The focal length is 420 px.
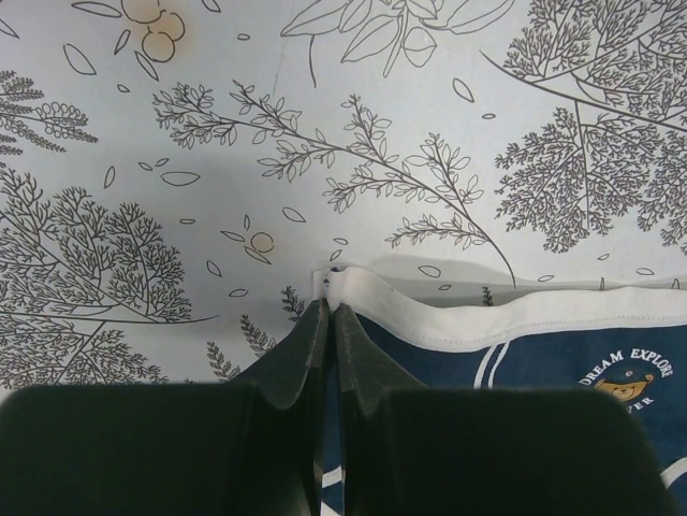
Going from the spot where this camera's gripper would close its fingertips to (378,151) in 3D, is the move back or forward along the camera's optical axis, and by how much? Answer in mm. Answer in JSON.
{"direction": "back", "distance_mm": 22}

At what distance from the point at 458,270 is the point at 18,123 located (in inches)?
5.61

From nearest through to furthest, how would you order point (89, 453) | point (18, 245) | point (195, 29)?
point (89, 453)
point (195, 29)
point (18, 245)

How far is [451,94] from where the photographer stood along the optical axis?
0.121 m

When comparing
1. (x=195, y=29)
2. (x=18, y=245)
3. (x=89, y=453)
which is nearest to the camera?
(x=89, y=453)

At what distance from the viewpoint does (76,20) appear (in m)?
0.107

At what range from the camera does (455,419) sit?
0.106 ft

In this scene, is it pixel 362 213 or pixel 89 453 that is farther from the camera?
pixel 362 213

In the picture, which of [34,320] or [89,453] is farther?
[34,320]

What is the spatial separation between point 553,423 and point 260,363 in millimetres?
68

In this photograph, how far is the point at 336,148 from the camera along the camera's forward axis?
126 mm

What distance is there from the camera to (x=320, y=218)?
0.446 ft

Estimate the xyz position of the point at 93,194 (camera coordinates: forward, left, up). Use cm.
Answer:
(12.8, 7.4, 2.1)

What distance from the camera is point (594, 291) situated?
0.506 ft

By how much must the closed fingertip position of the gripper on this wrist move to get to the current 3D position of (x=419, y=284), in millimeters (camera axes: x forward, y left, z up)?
(0, -31, 10)

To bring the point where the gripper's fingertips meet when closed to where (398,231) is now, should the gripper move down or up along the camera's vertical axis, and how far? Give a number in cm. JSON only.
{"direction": "up", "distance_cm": 2.8}

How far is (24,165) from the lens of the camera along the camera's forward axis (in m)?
0.122

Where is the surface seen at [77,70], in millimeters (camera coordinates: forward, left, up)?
(112, 69, 51)

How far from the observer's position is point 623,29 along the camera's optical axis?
116 mm

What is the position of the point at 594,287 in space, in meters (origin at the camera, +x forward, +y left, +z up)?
(0.155, -0.097, -0.010)

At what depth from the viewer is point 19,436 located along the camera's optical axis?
31mm

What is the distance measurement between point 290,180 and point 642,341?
14.7cm

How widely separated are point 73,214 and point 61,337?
5.0 centimetres

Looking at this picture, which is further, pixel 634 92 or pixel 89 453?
pixel 634 92

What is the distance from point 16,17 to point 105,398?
12.0 cm

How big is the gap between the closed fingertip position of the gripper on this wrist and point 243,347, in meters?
0.037

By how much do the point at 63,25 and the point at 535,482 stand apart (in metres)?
0.137
